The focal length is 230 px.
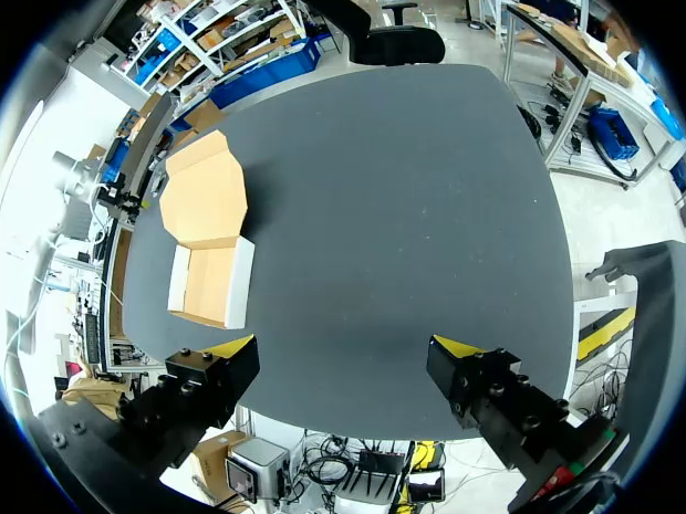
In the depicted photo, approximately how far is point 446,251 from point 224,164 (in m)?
0.348

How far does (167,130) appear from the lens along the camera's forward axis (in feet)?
5.892

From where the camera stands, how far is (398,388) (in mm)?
248

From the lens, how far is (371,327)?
0.916ft

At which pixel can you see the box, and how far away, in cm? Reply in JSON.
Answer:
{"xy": [211, 276], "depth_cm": 39.2}

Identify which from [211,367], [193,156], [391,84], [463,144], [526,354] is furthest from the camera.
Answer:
[391,84]

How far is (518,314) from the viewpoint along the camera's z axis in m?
0.220

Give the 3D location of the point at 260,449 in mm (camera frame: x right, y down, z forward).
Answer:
(-422, 971, 821)

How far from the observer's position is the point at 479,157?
283 mm

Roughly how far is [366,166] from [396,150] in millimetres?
54

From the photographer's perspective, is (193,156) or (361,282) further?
(193,156)

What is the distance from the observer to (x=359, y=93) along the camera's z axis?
0.394 metres

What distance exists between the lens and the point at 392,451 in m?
0.751

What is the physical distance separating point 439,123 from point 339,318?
0.347 metres

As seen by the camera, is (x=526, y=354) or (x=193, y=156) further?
(x=193, y=156)

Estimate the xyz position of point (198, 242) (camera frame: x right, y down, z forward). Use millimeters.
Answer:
(-282, -29, 392)

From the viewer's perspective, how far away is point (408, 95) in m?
0.353

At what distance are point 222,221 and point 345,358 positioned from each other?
11.18 inches
